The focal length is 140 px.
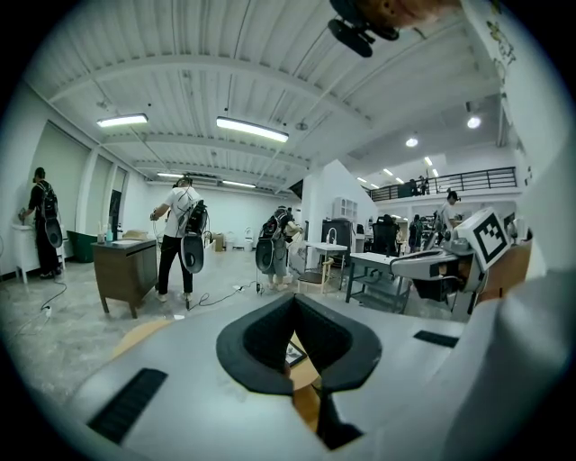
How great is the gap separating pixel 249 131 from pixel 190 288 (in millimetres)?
2486

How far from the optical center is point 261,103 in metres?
1.628

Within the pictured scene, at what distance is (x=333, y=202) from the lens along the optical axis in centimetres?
421.9

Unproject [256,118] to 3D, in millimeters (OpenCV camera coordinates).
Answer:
(-636, -1938, 1944)

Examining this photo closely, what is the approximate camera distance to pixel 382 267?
1.274 m

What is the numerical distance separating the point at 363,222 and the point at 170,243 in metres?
5.666

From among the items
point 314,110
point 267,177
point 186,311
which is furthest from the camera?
point 267,177

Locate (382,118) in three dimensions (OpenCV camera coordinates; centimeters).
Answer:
(132.4, -163.4, 144.3)

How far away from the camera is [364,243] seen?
14.329 feet

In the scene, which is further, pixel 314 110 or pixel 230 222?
pixel 230 222

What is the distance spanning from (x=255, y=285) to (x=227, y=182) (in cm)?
409.8

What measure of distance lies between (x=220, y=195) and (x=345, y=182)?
4.953 m

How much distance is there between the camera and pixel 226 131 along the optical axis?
2284 millimetres

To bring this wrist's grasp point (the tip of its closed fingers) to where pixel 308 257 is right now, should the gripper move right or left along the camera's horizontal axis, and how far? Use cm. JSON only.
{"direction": "right", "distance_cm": 35.8}

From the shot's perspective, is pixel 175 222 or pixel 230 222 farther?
pixel 230 222

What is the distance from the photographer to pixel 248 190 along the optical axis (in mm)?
5378

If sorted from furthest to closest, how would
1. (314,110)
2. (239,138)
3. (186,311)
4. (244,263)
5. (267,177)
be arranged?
(267,177) → (244,263) → (239,138) → (314,110) → (186,311)

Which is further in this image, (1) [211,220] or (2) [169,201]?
(1) [211,220]

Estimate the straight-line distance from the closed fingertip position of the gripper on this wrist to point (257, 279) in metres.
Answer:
2.717

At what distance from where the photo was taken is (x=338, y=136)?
2.265m

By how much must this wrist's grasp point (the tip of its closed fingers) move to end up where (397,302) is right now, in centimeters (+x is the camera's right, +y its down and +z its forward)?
(104.7, 68.5, 95.0)

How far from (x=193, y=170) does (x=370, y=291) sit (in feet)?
18.263

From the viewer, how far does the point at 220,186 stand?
16.225 ft

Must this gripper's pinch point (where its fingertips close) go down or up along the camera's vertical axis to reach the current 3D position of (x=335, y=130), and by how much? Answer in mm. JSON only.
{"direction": "up", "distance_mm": 1866}

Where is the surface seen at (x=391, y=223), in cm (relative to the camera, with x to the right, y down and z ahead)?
(205.4, -10.4, 242.8)

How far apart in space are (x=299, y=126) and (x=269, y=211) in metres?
4.555

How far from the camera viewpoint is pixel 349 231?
2.763 metres
